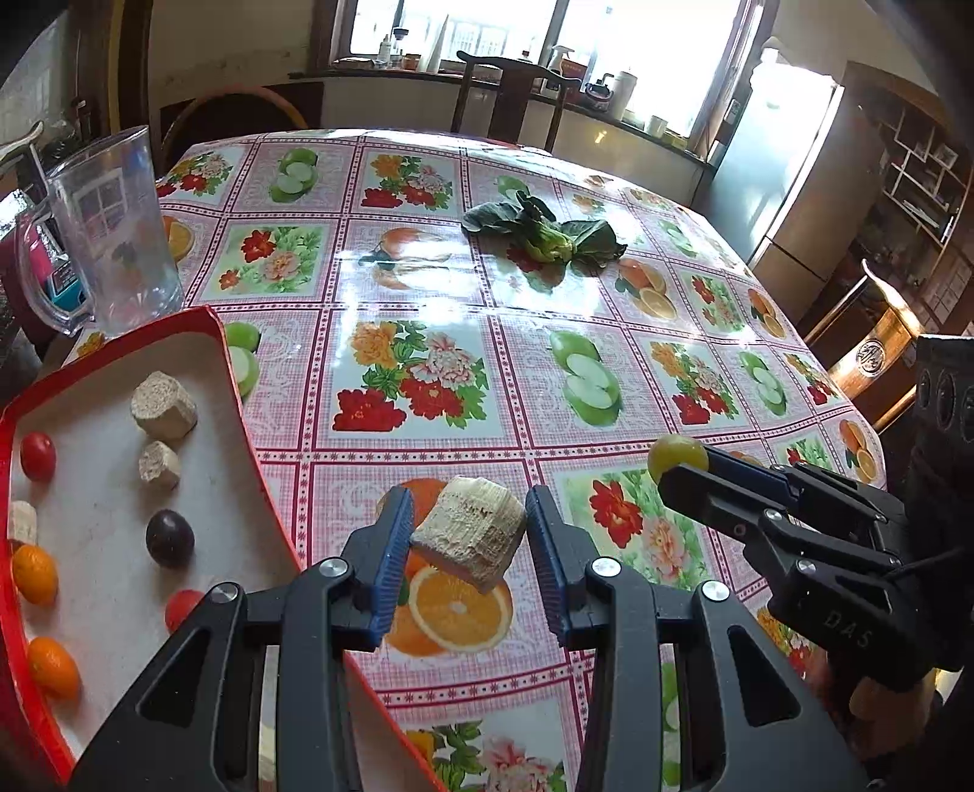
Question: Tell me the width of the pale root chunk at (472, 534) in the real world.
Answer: Roughly 1.1 in

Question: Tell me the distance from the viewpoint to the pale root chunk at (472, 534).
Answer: Roughly 4.0 in

